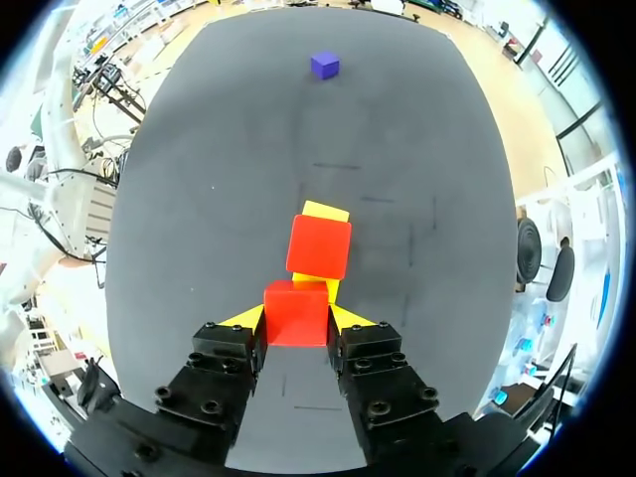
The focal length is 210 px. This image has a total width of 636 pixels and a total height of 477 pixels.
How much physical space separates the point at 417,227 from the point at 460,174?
0.108 meters

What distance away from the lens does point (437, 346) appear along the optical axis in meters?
0.193

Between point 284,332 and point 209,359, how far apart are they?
44 mm

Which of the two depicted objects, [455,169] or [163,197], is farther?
[163,197]

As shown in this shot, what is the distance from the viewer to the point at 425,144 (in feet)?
0.743

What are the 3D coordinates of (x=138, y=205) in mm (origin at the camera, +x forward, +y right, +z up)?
(250, -257, 41)

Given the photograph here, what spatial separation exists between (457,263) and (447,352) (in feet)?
0.385

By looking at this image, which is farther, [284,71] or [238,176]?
[284,71]

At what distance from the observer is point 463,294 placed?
19.8 centimetres

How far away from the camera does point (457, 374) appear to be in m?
0.182

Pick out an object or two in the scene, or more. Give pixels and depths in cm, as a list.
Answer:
- red cube (297, 309): 10.0 cm

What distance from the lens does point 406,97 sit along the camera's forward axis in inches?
9.35

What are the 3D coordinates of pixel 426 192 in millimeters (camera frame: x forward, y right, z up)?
(219, 147, 47)

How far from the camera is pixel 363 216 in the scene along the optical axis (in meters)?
0.222

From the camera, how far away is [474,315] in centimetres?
19.2

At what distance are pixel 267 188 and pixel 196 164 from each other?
0.373 feet

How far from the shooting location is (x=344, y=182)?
0.229 m

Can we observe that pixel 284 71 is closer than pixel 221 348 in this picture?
No
